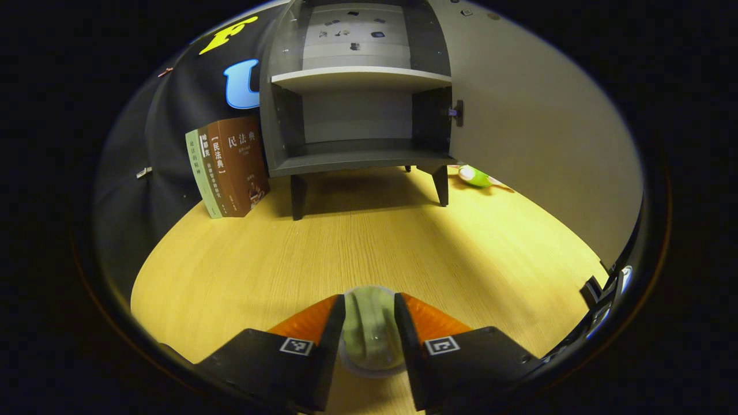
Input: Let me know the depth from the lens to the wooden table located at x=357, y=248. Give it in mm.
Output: 291 mm
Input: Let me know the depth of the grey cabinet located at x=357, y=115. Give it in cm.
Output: 49.2 cm
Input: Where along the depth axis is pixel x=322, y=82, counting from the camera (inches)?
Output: 11.0 in
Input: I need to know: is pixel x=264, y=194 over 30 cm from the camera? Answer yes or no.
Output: yes
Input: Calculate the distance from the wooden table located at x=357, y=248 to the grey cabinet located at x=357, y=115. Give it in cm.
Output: 44.4 cm
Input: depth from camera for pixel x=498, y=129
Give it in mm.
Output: 188 mm
